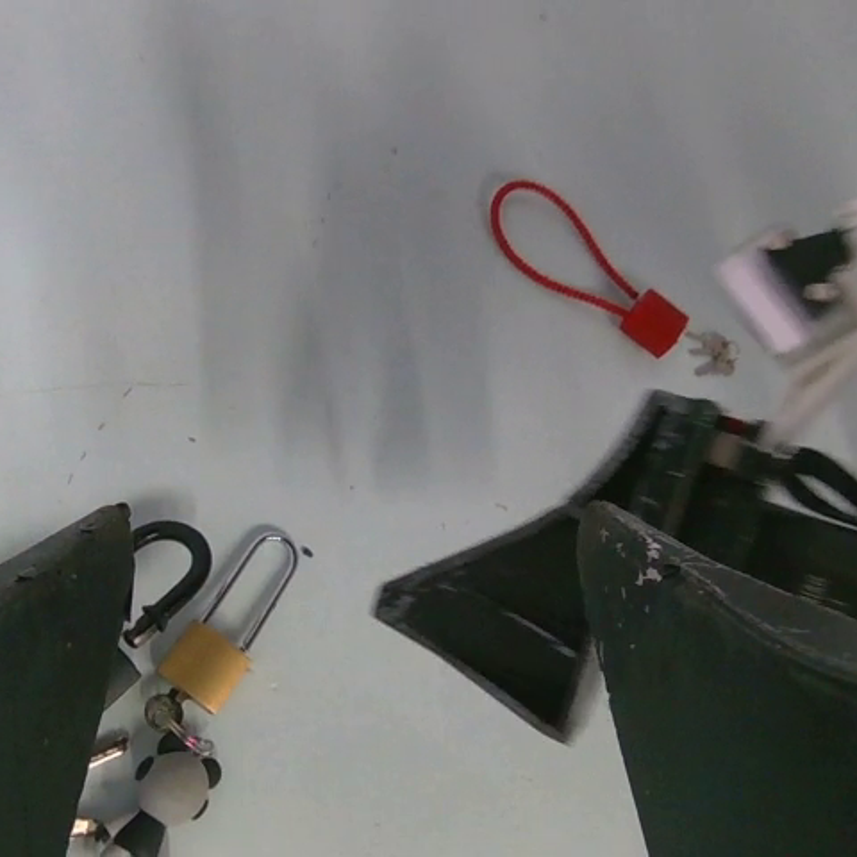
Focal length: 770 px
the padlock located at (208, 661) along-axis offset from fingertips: 0.047 m
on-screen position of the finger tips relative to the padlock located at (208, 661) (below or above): above
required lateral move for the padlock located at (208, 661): left
